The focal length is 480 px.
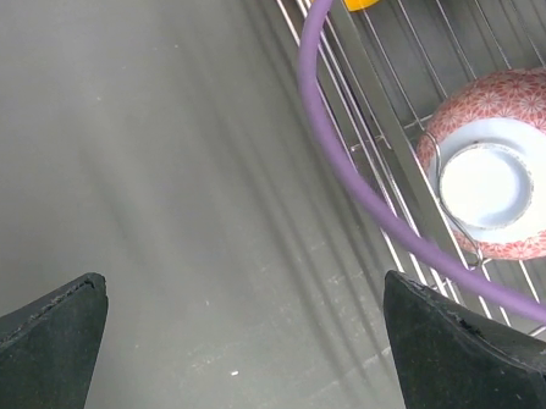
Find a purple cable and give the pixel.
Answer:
(352, 175)

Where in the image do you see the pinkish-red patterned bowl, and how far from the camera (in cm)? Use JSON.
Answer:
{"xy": [527, 173], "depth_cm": 24.7}

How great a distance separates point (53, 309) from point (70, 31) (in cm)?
25.8

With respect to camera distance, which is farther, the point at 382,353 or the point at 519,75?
the point at 382,353

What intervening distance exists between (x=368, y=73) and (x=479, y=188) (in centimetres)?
8.6

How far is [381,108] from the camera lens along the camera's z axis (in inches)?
9.60

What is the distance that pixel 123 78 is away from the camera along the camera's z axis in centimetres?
31.3

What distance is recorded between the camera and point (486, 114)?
0.863ft

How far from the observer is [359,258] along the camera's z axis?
1.111 ft

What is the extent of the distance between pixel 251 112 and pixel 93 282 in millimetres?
220

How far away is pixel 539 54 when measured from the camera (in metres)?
0.378

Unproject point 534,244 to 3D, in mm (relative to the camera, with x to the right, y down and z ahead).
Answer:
(140, 22, 264)

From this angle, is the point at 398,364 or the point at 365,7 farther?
the point at 365,7

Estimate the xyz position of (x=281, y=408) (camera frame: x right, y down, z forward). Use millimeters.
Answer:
(5, 134, 310)

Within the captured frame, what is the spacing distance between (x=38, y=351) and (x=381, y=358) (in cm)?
27.8

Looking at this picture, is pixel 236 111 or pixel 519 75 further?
pixel 236 111

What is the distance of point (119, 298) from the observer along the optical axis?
0.292 m

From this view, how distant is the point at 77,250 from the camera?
0.950 feet

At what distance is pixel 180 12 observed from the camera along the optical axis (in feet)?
1.081
